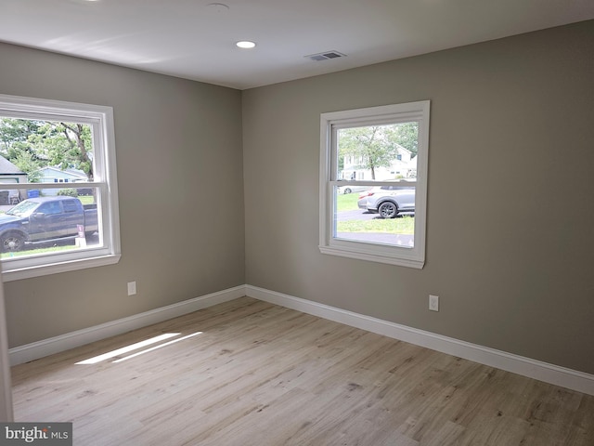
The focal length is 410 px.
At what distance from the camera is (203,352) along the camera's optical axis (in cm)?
346

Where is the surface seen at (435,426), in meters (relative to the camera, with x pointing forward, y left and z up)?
(2.47, -0.83, -1.21)

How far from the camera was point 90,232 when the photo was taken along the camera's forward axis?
12.0ft

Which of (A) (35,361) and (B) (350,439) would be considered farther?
(A) (35,361)

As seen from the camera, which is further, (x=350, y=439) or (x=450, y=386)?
(x=450, y=386)

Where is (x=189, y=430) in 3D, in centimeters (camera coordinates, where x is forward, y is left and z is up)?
(242, 63, -121)

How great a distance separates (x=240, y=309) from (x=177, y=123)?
6.77ft

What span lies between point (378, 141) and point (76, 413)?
10.2 feet

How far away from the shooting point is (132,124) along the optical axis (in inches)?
149

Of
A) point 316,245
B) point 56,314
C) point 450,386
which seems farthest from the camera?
point 316,245

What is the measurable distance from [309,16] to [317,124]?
1638 millimetres

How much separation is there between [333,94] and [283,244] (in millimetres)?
1676

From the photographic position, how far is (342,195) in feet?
13.4

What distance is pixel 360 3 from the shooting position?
2.33 meters

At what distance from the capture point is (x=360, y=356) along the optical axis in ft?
11.1

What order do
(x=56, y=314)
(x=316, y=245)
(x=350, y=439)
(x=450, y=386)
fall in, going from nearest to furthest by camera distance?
1. (x=350, y=439)
2. (x=450, y=386)
3. (x=56, y=314)
4. (x=316, y=245)

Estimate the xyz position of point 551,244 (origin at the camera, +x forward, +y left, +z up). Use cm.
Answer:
(286, -176, -15)

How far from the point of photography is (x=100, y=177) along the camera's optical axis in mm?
3668

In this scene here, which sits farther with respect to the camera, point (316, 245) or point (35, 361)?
point (316, 245)

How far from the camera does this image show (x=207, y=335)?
3.80m

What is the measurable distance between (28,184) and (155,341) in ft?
5.43

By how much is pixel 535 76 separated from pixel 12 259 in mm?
4093

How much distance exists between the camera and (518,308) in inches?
120
